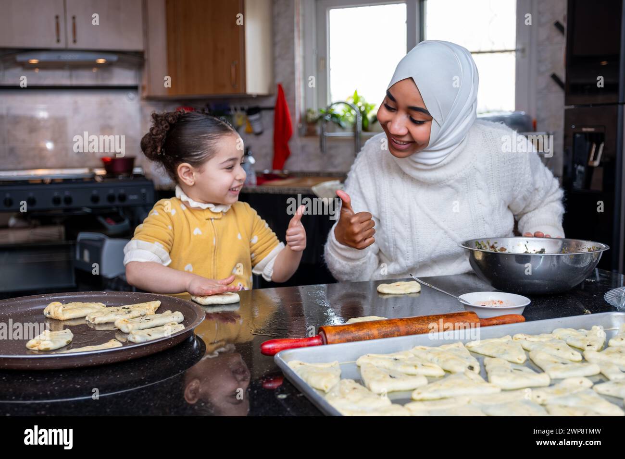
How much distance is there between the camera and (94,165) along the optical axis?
176 inches

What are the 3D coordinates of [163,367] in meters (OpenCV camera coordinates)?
(-0.24, 0.22, 1.01)

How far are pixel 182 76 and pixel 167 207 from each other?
100 inches

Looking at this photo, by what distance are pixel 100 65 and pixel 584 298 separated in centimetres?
378

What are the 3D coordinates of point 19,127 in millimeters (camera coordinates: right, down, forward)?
(-2017, -700, 4336)

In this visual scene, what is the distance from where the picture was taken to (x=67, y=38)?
4023 mm

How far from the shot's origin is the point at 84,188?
376 centimetres

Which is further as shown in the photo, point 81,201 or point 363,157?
point 81,201

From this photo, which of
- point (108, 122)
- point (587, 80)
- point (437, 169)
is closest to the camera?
point (437, 169)

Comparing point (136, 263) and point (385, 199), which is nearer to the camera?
point (136, 263)

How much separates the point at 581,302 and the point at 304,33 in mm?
3337

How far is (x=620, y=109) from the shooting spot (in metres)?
2.96

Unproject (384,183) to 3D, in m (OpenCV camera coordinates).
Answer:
(0.23, -0.15, 2.00)

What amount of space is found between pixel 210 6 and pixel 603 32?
232cm

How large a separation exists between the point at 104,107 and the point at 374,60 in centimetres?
194

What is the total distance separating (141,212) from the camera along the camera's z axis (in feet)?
12.8

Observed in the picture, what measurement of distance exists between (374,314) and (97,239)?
267 centimetres

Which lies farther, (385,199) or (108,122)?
(108,122)

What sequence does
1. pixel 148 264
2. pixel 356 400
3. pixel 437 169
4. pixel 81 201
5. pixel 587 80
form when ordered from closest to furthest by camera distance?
pixel 356 400 < pixel 148 264 < pixel 437 169 < pixel 587 80 < pixel 81 201

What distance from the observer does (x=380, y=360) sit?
1003 millimetres

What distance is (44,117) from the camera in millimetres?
4379

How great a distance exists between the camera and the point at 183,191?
1.92 m

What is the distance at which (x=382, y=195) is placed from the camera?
2.00 meters
